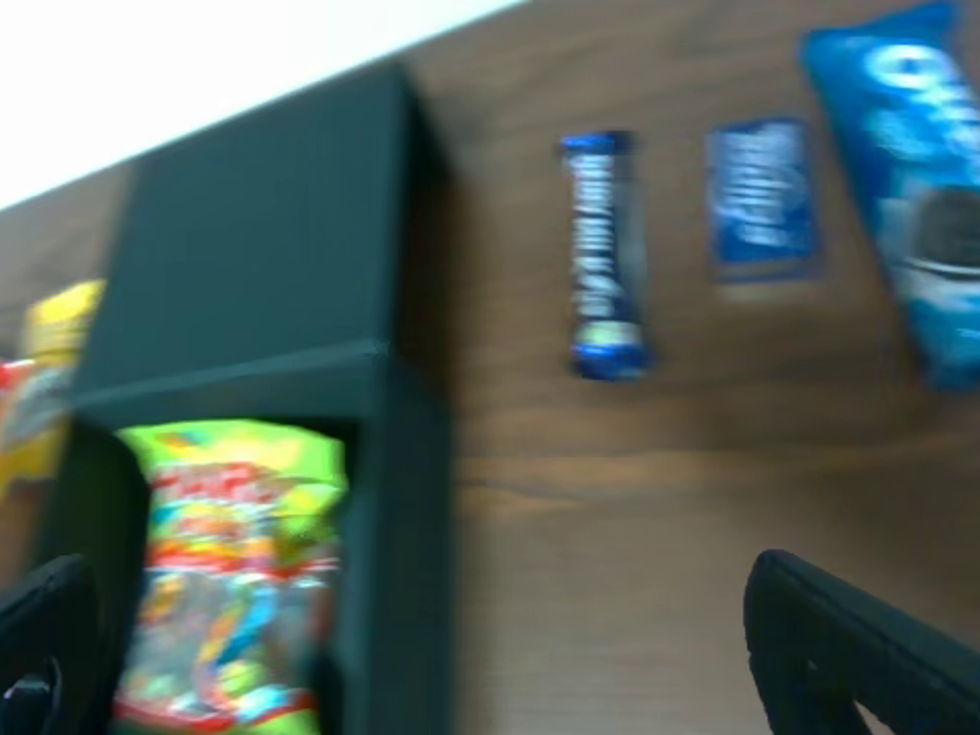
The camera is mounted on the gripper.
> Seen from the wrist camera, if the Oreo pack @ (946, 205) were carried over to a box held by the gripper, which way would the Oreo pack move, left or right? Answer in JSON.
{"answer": "left"}
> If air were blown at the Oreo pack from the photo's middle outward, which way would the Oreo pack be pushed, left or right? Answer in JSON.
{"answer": "right"}
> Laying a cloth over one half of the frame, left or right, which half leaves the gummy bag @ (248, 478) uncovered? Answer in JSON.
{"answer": "right"}
